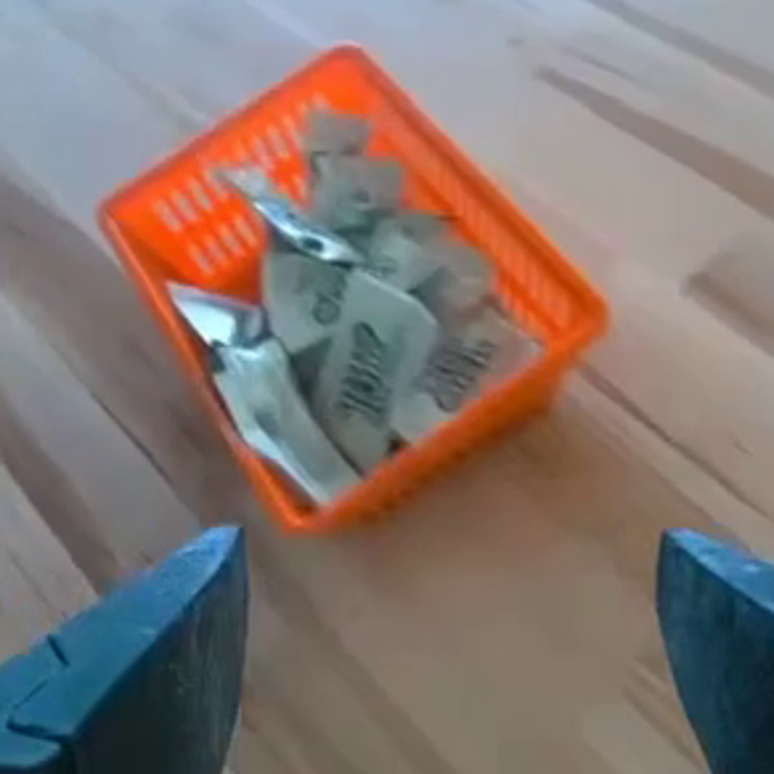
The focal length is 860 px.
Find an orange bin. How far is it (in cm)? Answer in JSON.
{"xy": [184, 226], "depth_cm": 32.6}
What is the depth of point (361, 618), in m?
0.285
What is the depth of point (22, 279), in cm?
37.9
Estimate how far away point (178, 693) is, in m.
0.079
